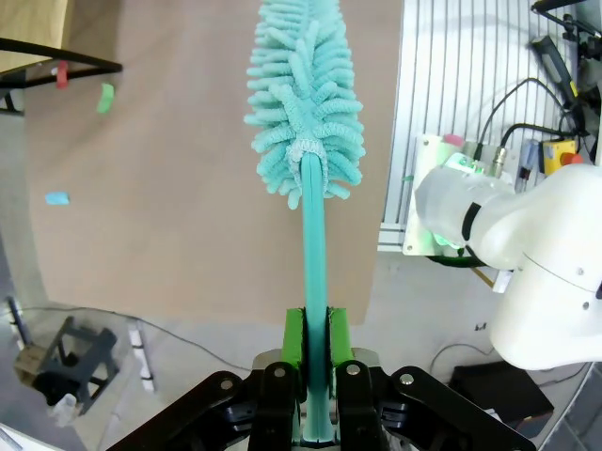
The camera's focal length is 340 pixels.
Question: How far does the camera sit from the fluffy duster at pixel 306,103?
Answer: 15.8 cm.

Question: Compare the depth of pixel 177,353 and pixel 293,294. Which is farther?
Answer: Pixel 177,353.

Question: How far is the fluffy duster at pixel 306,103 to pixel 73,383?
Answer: 165.8 cm.

